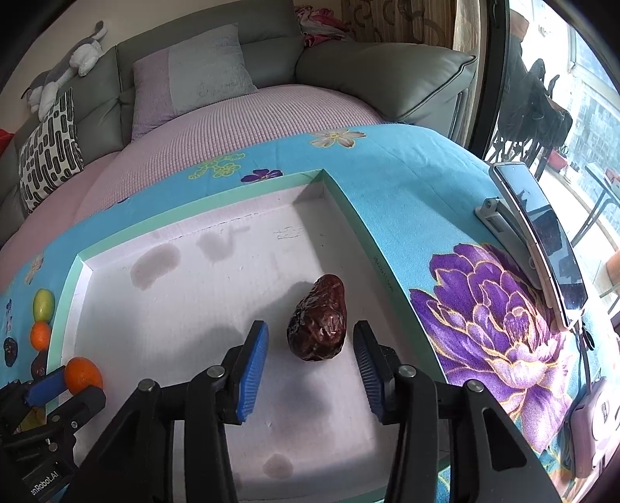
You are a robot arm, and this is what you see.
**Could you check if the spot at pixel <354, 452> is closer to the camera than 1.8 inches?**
Nope

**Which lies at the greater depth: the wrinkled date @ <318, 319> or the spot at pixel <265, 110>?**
The spot at pixel <265, 110>

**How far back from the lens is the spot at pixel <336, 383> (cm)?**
12.1 centimetres

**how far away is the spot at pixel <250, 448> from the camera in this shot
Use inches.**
3.9 inches

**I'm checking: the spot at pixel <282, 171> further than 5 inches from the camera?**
Yep

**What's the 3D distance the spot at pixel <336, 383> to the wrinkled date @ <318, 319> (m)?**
0.043 metres

